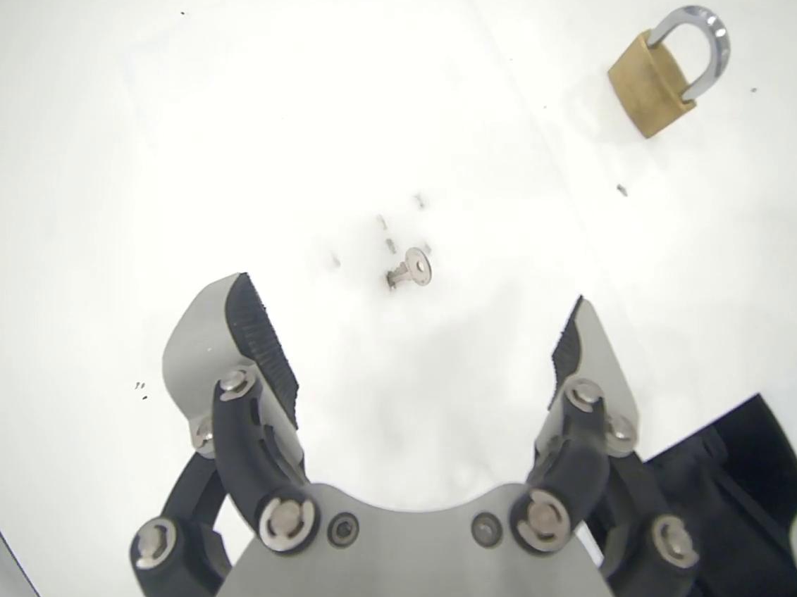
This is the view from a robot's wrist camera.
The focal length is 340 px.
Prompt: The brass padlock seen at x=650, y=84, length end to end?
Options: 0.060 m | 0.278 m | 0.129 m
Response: 0.060 m

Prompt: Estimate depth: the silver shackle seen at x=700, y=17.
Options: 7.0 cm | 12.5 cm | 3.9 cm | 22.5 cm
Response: 12.5 cm

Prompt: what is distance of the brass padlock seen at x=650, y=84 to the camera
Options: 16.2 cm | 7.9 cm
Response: 16.2 cm

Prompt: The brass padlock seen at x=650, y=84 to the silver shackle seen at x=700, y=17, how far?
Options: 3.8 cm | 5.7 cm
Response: 3.8 cm

